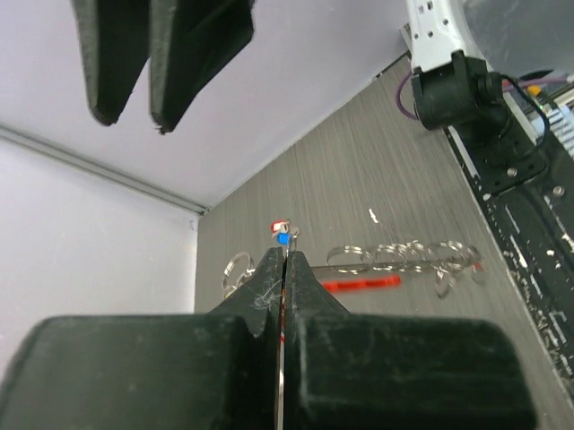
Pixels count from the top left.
is point (240, 176) closer than 200 cm to the camera
Answer yes or no.
Yes.
How much further away from here is point (370, 110) than point (560, 193)?
27.6 cm farther.
what's the real distance point (560, 193) to point (21, 185)
I'd say 96.4 cm.
Estimate the distance between the camera and point (490, 317).
40.9 cm from the camera.
From this vantage point, how far off is point (157, 284)?
That's 88.6 cm.
is point (198, 213) nearer to camera compared to point (21, 185)
Answer yes or no.
No.
Based on this photo, what's the distance between point (490, 317) and point (198, 213)?
About 84.6 cm, straight-line.
Give an estimate of the distance between point (370, 110) and point (157, 284).
I get 65.2 cm.
